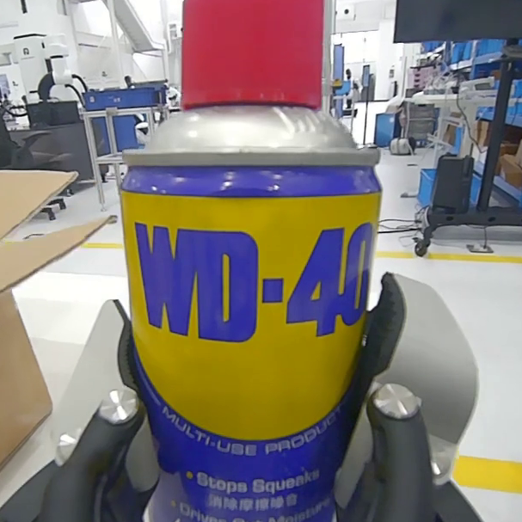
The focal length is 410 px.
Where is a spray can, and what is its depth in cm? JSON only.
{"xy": [250, 201], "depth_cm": 7.6}
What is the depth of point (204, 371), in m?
0.09
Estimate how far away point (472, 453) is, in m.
1.05
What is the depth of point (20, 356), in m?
0.33
